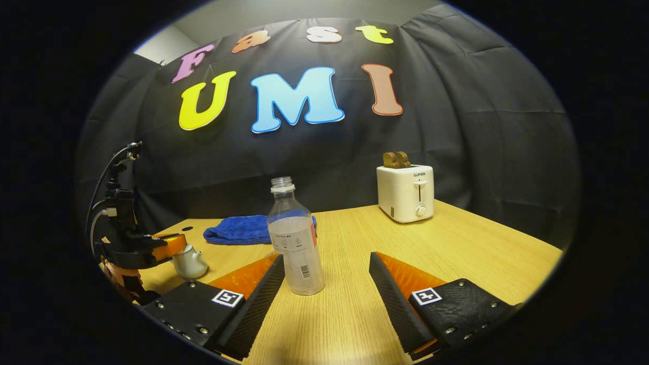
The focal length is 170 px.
Operator: closer to camera: the uncapped bottle located at (295, 238) or point (259, 181)?
Robot: The uncapped bottle located at (295, 238).
Operator: how far apart point (259, 181) and the uncapped bottle located at (295, 238)
Robot: 0.534 metres.
Operator: Quick check: how far is point (368, 291) from point (252, 241)?
Robot: 0.340 metres.
Operator: Find the distance between point (252, 241) and the camera.
Robot: 0.409 metres.
